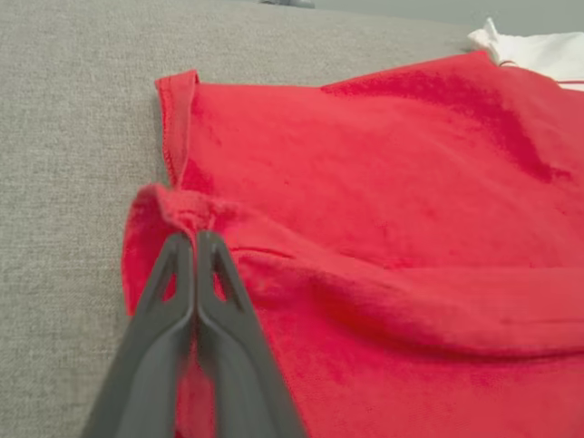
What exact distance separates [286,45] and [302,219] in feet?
0.497

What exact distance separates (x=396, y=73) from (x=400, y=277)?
13.7cm

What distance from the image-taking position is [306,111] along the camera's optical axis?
23.6 cm

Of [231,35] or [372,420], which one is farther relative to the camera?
[231,35]

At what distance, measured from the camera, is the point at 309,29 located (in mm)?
324

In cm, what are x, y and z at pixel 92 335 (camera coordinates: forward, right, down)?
(13.4, -6.4, 3.8)

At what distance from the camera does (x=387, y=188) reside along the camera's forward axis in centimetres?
21.9

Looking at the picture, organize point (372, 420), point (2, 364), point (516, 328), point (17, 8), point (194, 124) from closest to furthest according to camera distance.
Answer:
1. point (2, 364)
2. point (372, 420)
3. point (516, 328)
4. point (194, 124)
5. point (17, 8)

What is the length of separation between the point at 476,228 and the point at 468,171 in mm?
34

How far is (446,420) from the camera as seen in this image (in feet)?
0.508

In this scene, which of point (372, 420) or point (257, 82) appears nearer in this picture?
point (372, 420)

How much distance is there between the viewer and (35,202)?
15.5 centimetres

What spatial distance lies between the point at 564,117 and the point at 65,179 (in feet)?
0.963

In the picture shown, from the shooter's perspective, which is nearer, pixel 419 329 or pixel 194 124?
pixel 419 329

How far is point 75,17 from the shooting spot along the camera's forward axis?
250mm

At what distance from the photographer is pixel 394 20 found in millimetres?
388

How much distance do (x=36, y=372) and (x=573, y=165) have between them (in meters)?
0.281

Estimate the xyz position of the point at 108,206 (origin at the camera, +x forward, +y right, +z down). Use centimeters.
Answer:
(16.5, -7.2, -0.5)

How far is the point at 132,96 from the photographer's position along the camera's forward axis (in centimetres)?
21.1

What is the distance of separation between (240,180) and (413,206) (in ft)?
0.260

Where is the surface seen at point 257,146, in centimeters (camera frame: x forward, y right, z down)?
(21.0, -1.6, -3.4)

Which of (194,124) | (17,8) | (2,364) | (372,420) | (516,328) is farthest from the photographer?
(17,8)

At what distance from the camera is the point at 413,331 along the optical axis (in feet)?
0.529
